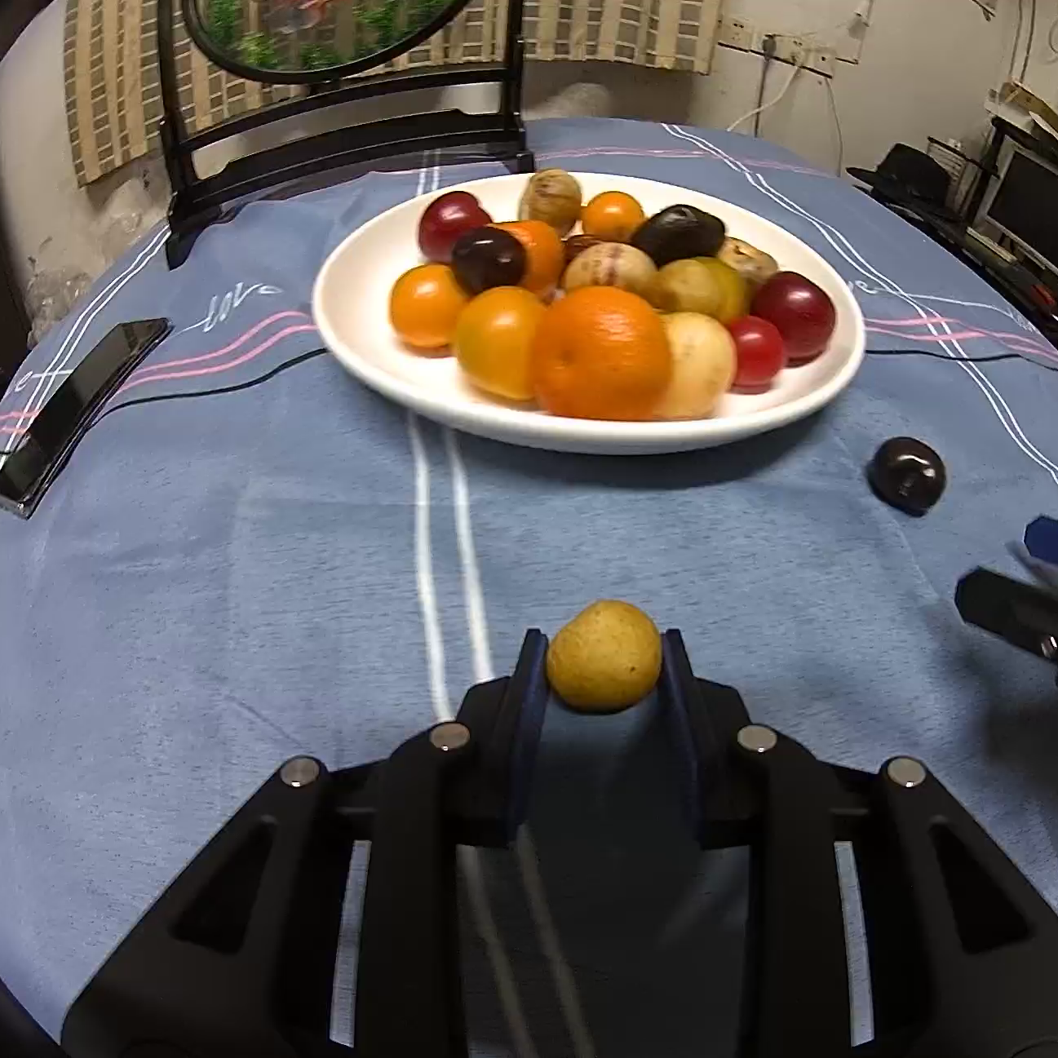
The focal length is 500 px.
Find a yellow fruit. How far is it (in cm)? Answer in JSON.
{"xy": [604, 654], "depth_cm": 10.6}
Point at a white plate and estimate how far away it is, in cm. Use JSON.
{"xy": [372, 369], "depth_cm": 14.1}
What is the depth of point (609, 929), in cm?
8.7
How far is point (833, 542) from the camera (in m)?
0.159
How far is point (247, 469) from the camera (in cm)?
15.5
